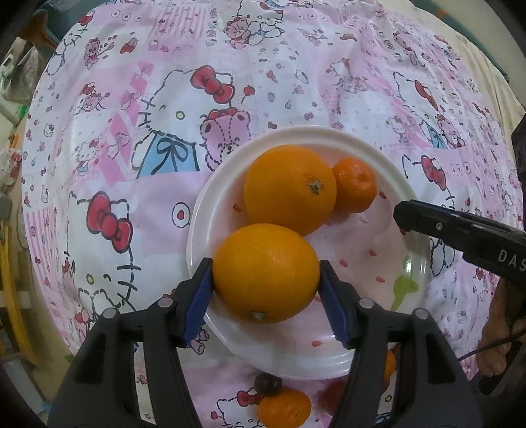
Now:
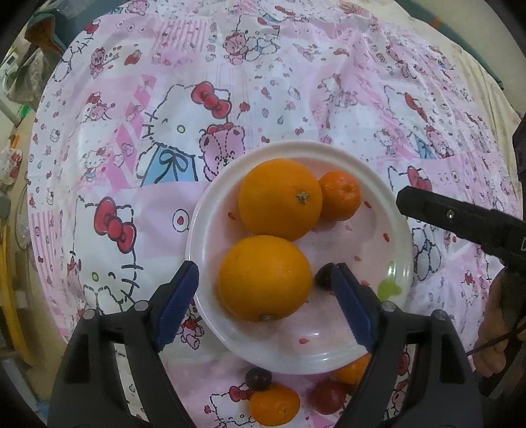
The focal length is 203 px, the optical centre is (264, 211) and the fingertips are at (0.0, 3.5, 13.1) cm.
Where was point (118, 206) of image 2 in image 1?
[113, 201]
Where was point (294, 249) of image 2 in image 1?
[303, 243]
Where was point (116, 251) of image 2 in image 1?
[111, 250]
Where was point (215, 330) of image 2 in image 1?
[219, 334]
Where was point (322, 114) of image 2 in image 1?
[332, 99]
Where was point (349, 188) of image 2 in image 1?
[364, 177]
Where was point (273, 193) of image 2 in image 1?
[282, 182]
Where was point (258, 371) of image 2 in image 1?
[267, 376]
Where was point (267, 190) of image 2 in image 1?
[275, 179]
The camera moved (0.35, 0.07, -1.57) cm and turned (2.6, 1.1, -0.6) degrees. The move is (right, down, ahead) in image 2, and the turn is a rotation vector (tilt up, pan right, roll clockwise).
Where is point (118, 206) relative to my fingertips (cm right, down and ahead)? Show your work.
Match in image 1: (113, 201)
Lens distortion: too large to triangulate
Estimated depth ≈ 13.8 cm
Right of the camera ≈ -12.2 cm
Down from the camera ≈ -0.4 cm
From the fingertips = (right, down, depth) - fingertips = (-12.2, -0.4, 13.8) - (0.0, 3.5, 13.1) = (-12.2, -3.9, 0.7) cm
Would closing now pinch that exact spot? no
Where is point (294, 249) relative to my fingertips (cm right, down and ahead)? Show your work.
Match in image 1: (303, 243)
Lens distortion: too large to triangulate
Estimated depth ≈ 12.3 cm
Right of the camera = (x - centre x) · depth / focal length = (294 - 264) · 12.3 / 203 = 1.8 cm
Down from the camera = (y - centre y) · depth / focal length = (249 - 211) · 12.3 / 203 = 2.3 cm
From the fingertips = (right, down, depth) - fingertips = (1.8, 2.3, 12.3) - (0.0, 3.5, 13.1) = (1.8, -1.2, -0.8) cm
Would closing now pinch that exact spot? maybe
